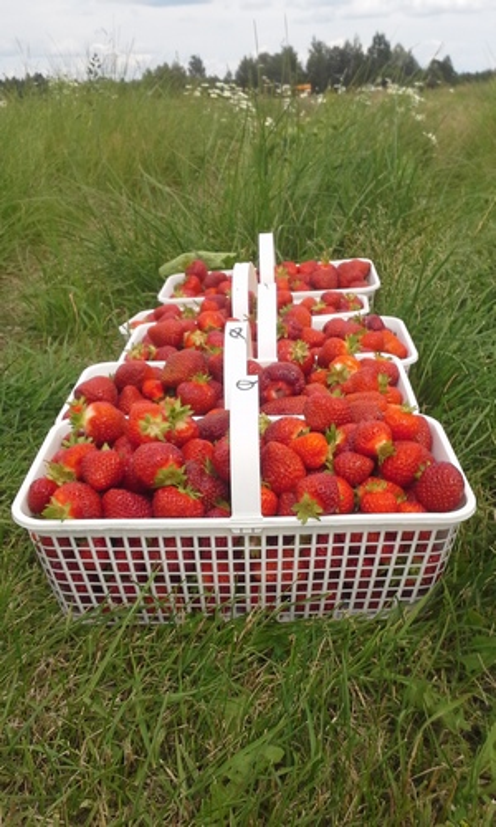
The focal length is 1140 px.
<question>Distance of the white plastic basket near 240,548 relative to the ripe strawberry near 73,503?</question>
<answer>12.9 centimetres.</answer>
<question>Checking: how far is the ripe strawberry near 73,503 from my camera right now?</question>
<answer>84.4 centimetres.</answer>
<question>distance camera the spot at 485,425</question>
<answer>104.8 centimetres.</answer>
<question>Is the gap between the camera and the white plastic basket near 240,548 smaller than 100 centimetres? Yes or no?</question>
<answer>Yes.</answer>
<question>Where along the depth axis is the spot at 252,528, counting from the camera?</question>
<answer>81.4 centimetres.</answer>
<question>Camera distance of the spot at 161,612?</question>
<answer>87.0 centimetres.</answer>
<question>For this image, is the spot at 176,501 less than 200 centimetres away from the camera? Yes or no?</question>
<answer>Yes.</answer>
